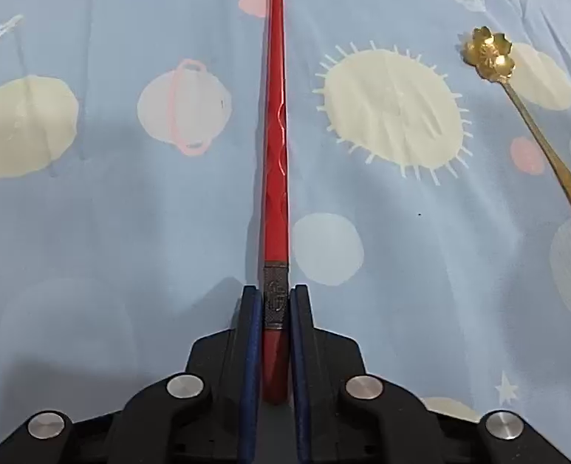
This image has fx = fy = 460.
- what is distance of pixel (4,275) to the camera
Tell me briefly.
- About 121 mm from the camera.
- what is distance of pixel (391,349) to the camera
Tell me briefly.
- About 133 mm from the camera.
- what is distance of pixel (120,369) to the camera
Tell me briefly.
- About 117 mm from the camera.
